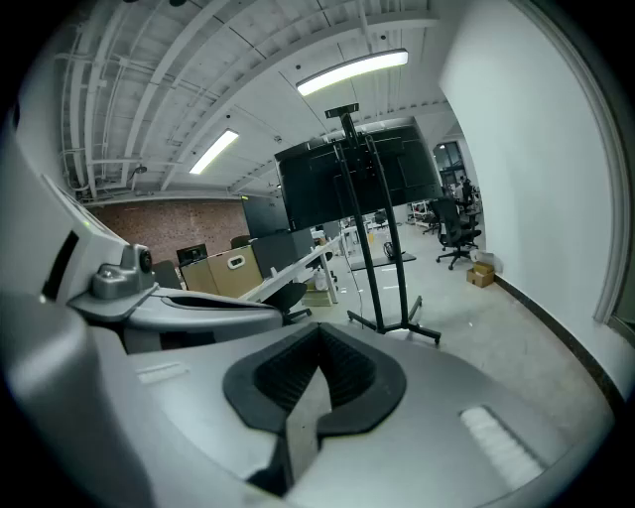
(1) From the camera's point of view, which is nearer: the point at (212, 209) or the point at (342, 291)?
Solution: the point at (342, 291)
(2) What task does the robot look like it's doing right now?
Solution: No clear task is visible; the gripper doesn't seem to be handling anything.
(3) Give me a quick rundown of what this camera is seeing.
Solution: It's a wide fisheye view of an office or lab space with a white beamed ceiling, strip lights and a brick wall at the back. A big dark panel on a black wheeled stand is in the middle, with desks and boxes to the left and office chairs further back on the right. Grey robot or gripper hardware with a black-rimmed opening fills the foreground.
(4) Estimate depth: the screen at (357, 178). In centimetres, please.
Solution: 94 centimeters
(5) What's the camera depth reading for the point at (223, 173) (centimetres)?
Solution: 282 centimeters
(6) Next: depth of the point at (429, 211) minus depth of the point at (249, 254). In centimetres, please.
Solution: 327 centimeters
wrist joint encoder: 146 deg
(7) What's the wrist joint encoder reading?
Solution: The wrist joint encoder reads 146 deg.
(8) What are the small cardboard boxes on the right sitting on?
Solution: On the floor, by the white wall
